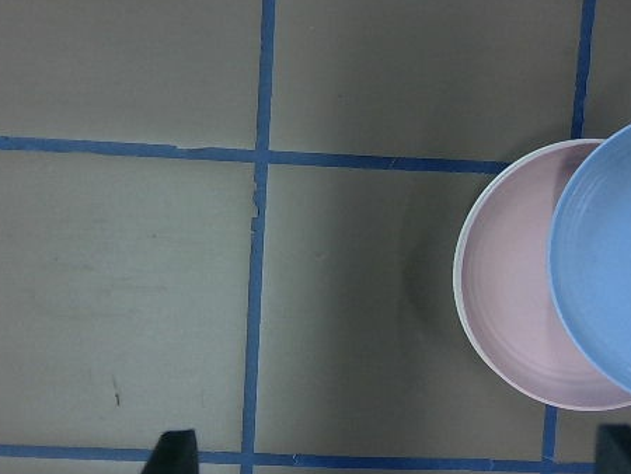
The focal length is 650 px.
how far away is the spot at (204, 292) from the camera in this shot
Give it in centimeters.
Depth: 51.1 cm.

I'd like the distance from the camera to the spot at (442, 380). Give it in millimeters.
The spot at (442, 380) sits about 521 mm away.

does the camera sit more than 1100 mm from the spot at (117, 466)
no

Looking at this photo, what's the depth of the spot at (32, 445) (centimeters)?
Roughly 53.0 cm.

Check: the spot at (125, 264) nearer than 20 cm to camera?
no

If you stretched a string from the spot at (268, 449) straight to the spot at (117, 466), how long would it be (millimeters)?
They're about 121 mm apart.

